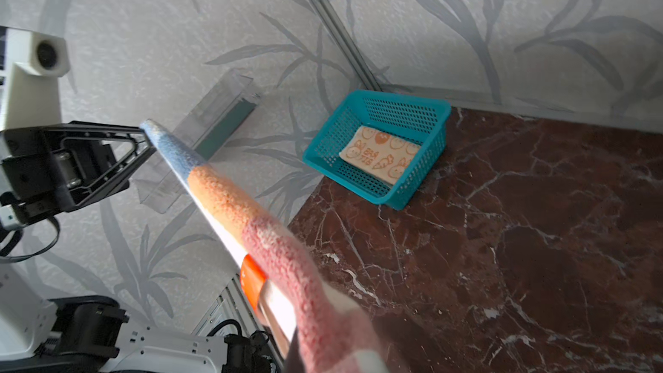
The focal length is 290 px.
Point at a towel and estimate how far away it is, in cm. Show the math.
Location: (378, 152)
Endpoints: (368, 172), (388, 134)
Apparent size = √((388 − 368)² + (172 − 134)²) = 43 px
Real size ≈ 12.1 cm
Distance from the camera = focal length × real size ÷ apparent size = 290 × 12.1 ÷ 43 = 81.6 cm
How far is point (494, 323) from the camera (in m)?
0.450
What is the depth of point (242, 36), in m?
0.744
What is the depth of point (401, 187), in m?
0.609
